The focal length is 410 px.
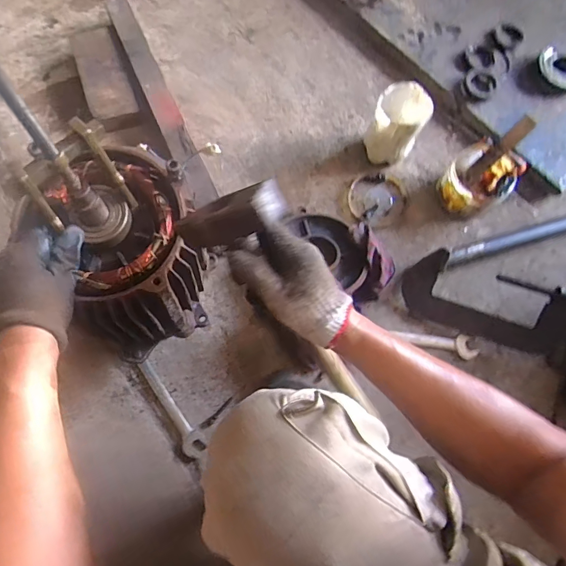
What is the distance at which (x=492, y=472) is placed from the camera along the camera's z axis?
361 mm

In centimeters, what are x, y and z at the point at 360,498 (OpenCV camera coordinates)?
(4.8, 13.7, 25.0)

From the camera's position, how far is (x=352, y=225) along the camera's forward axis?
78.6cm

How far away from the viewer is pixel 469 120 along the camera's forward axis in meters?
0.90

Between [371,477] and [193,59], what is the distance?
93.2cm

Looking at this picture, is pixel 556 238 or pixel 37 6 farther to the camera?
pixel 37 6

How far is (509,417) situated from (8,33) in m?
1.16

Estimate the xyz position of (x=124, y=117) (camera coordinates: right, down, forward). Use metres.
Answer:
(-0.310, -0.318, 0.786)

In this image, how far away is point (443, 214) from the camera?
841mm

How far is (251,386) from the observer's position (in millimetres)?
704

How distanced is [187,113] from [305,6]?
0.39 metres

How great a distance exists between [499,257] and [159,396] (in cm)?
68.3

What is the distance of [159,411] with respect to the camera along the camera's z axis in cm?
66.2

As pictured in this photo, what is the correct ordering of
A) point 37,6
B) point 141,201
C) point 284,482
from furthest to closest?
point 37,6
point 141,201
point 284,482

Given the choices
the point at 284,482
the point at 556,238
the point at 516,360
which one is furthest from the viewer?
the point at 556,238

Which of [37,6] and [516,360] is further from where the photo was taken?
[37,6]

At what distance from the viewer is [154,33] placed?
36.74 inches

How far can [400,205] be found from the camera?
2.743ft

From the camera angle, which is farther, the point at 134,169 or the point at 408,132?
the point at 408,132

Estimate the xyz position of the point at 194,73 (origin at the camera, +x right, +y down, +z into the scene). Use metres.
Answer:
(-0.198, -0.452, 0.906)

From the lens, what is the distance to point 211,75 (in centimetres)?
90.9

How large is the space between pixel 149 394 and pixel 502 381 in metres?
0.62

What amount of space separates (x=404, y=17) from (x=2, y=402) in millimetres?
1096
